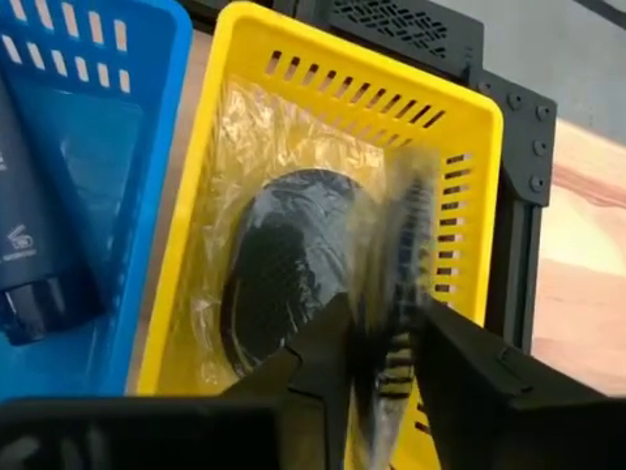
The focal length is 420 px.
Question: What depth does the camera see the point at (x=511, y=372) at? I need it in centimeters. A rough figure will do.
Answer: 6

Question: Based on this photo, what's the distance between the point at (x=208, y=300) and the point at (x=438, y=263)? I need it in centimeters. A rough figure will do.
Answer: 10

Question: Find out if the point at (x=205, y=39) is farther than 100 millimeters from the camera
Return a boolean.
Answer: true

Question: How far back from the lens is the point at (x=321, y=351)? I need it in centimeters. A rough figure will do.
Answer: 7

